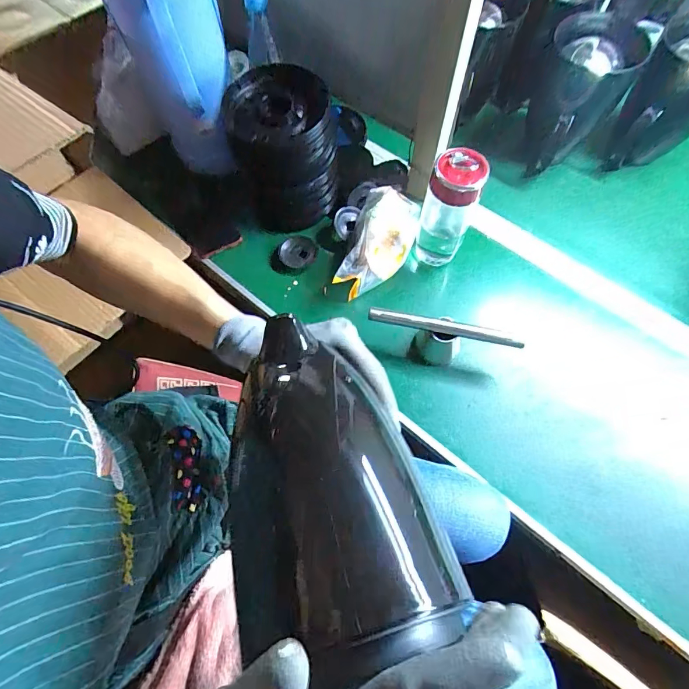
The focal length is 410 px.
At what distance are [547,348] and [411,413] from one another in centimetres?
22.4

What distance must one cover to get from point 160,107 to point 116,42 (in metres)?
0.09

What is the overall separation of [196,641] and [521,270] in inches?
24.91

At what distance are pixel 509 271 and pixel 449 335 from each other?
186 millimetres

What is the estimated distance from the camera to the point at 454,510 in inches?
17.44

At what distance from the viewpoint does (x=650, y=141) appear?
70.8 cm

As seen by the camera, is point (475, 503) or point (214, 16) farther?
point (214, 16)

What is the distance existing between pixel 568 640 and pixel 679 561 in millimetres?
160

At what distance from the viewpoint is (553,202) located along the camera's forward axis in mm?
759

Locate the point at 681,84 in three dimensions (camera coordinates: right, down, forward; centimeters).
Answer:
(51.8, -40.0, 63.8)

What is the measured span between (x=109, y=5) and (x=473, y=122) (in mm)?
637

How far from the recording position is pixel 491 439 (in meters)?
0.55

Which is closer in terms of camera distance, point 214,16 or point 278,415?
point 278,415

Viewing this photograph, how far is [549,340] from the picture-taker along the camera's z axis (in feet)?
1.99

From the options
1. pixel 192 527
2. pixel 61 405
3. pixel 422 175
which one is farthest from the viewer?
pixel 422 175

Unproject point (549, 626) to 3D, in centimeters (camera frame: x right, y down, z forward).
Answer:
(24.1, 33.2, 48.7)

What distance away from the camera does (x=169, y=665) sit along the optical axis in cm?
36.4

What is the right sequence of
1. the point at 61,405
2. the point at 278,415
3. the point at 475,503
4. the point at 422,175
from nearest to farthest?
the point at 61,405 → the point at 278,415 → the point at 475,503 → the point at 422,175

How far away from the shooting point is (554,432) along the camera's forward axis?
548 mm

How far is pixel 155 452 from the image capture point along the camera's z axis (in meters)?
0.40

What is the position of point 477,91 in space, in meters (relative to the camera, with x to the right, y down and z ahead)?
(0.250, -0.475, 0.777)

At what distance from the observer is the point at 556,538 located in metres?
0.49

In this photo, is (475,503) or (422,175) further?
(422,175)
